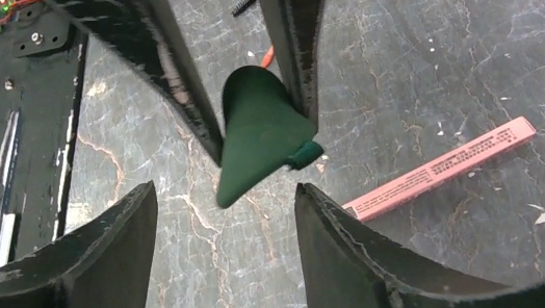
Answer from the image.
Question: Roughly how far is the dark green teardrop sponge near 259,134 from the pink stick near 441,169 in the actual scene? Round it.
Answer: The distance from the dark green teardrop sponge near 259,134 to the pink stick near 441,169 is 17 centimetres.

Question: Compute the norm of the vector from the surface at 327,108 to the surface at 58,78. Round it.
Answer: The straight-line distance between the surface at 327,108 and the surface at 58,78 is 25 centimetres.

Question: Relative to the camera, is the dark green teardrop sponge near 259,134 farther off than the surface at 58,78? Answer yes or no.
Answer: no

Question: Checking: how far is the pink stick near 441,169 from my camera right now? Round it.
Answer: In this image, the depth of the pink stick near 441,169 is roughly 27 centimetres.

